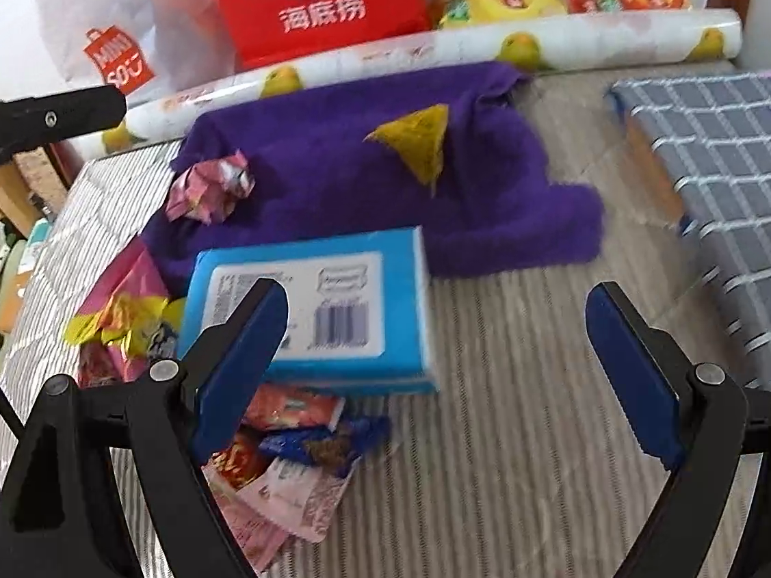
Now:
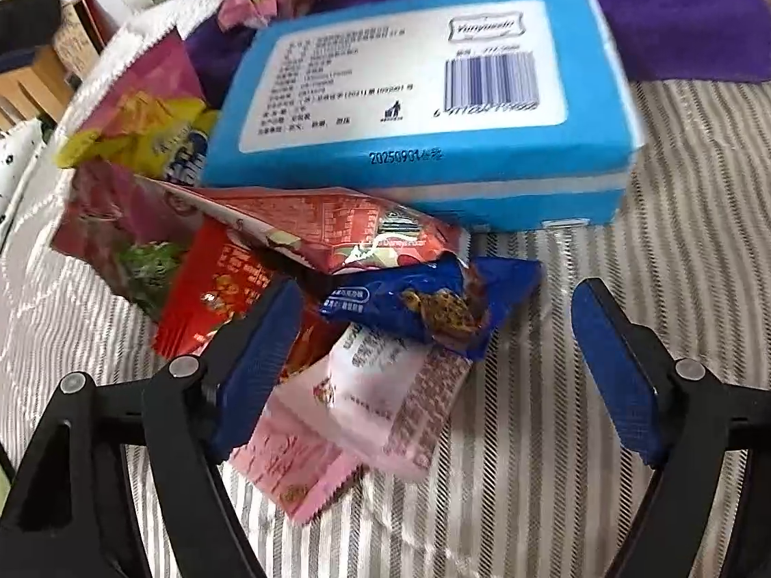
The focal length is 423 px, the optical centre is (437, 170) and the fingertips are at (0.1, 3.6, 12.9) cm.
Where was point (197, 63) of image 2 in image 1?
[157, 261]
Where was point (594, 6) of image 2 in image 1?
[417, 255]
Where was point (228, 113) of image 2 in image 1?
[187, 323]
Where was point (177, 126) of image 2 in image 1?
[151, 319]
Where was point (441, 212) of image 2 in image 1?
[324, 390]
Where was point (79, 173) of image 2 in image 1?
[85, 348]
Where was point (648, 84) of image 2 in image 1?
[483, 278]
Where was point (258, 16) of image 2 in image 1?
[197, 210]
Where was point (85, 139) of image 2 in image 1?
[86, 324]
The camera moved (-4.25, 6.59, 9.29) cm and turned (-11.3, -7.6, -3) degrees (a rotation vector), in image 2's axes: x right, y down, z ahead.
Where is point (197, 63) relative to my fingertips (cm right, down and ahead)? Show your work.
Match in image 1: (157, 261)
Lens distortion: too large to triangulate
Estimated depth ≈ 21.9 cm
Right of the camera ≈ -14.5 cm
Down from the camera ≈ -6.4 cm
Offset = (right, down, depth) - fingertips = (-14.5, -6.4, 21.9) - (0.1, 3.6, 12.9) = (-14.6, -10.0, 9.0) cm
Would closing now pinch that exact spot? no
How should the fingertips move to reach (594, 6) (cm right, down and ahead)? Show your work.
Match in image 1: (417, 255)
Lens distortion: too large to triangulate
Estimated depth ≈ 14.9 cm
Right of the camera ≈ 6.2 cm
Down from the camera ≈ -6.5 cm
Offset = (right, down, depth) - fingertips = (6.2, -6.5, 14.9) - (0.1, 3.6, 12.9) = (6.1, -10.1, 2.0) cm
Would closing now pinch that exact spot? no
